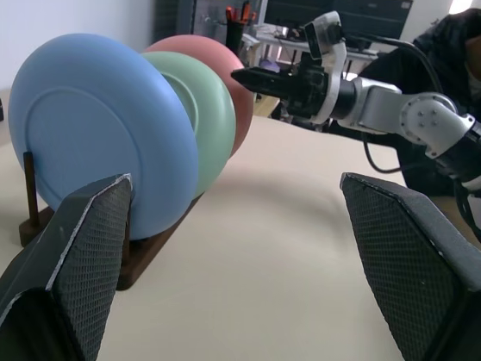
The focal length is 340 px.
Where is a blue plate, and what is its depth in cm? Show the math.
Location: (96, 115)
Opposite edges: (10, 97), (198, 167)
Span in the image = √((198 - 10)² + (167 - 97)²) = 201 px
True span ≈ 15.5 cm
Depth = focal length × true span / span in the image = 340 × 15.5 / 201 = 26.2 cm
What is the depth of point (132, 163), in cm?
25.1
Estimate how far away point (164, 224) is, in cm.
27.4
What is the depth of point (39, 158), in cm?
27.9
